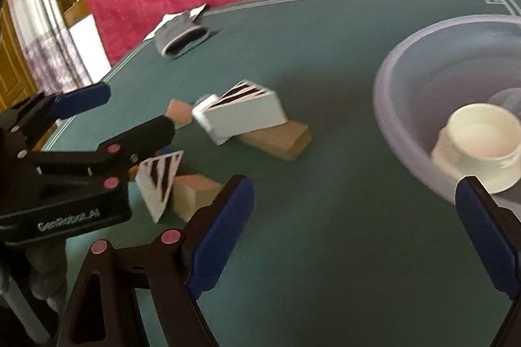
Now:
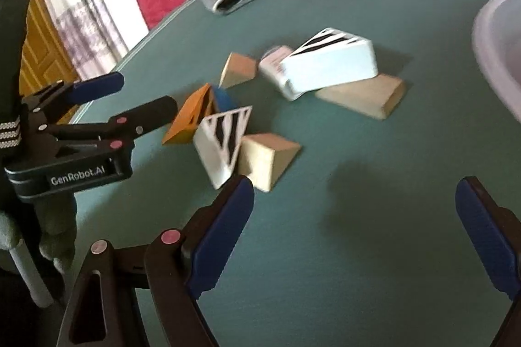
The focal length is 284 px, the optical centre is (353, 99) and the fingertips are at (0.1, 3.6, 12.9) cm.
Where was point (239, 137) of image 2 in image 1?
[171, 178]
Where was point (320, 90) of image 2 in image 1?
[241, 135]
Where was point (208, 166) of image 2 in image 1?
[148, 202]
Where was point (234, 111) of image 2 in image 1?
[167, 155]
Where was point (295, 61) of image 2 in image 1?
[215, 111]
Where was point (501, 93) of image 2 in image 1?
[387, 137]
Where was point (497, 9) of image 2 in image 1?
[408, 48]
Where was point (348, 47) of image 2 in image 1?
[258, 98]
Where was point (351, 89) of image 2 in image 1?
[265, 134]
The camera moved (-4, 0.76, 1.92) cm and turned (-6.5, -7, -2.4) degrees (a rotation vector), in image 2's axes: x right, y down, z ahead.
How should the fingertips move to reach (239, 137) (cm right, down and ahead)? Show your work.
Same point in image 1: (171, 178)
Lens distortion: too large to triangulate
Depth ≈ 16.9 cm
Right of the camera ≈ -7.2 cm
Down from the camera ≈ 2.4 cm
Offset = (right, down, depth) - fingertips = (-7.2, 2.4, 16.9) - (0.1, 3.6, 12.9) = (-7.3, -1.2, 4.0) cm
Between the fingers? no
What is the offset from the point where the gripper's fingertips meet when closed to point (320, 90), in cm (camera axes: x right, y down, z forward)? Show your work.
Same point in image 1: (241, 135)
Lens distortion: too large to triangulate
Depth ≈ 20.6 cm
Right of the camera = (x - centre x) × depth / focal length = (320 - 353) × 20.6 / 284 = -2.4 cm
Down from the camera = (y - centre y) × depth / focal length = (90 - 99) × 20.6 / 284 = -0.7 cm
Offset = (right, down, depth) - fingertips = (-2.4, -0.7, 20.6) - (0.1, 3.6, 12.9) = (-2.5, -4.3, 7.7) cm
Between the fingers? no
